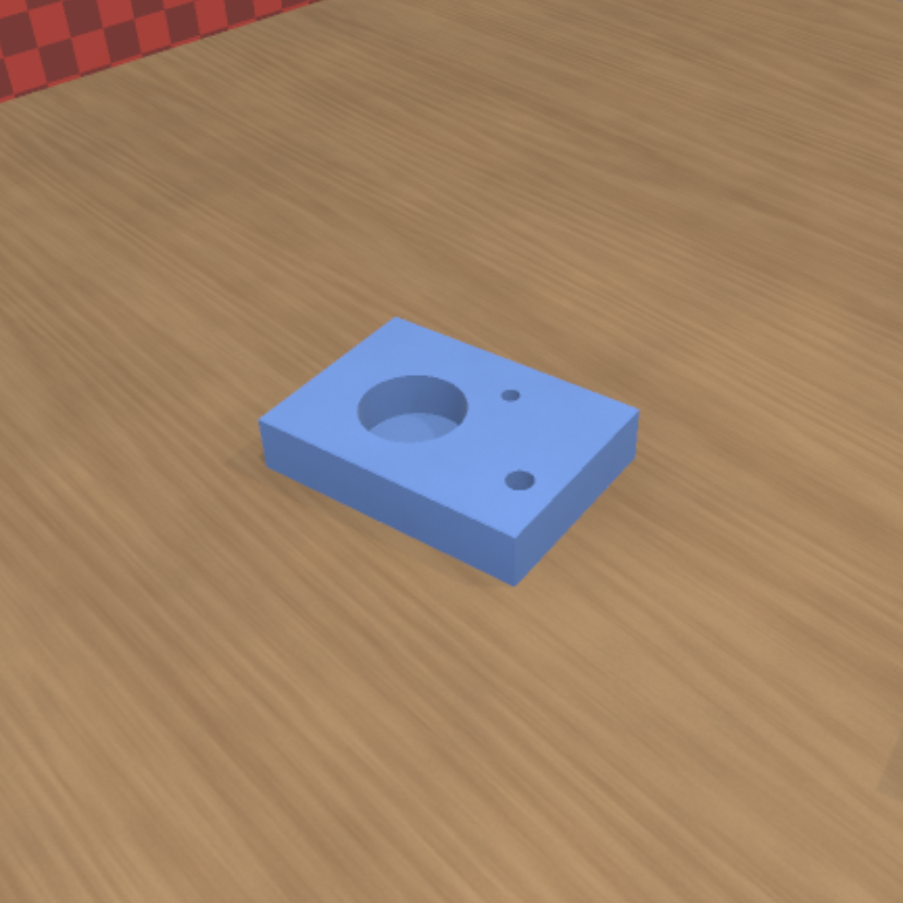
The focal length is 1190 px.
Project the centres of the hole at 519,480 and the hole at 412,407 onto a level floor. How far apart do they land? 4.2 cm
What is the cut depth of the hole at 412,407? 1.3 cm
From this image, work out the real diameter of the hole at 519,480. 0.8 cm
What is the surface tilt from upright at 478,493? 90°
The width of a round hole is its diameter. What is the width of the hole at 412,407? 3.0 cm
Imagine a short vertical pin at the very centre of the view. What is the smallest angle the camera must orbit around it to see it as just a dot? 51°
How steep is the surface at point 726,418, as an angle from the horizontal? 0°
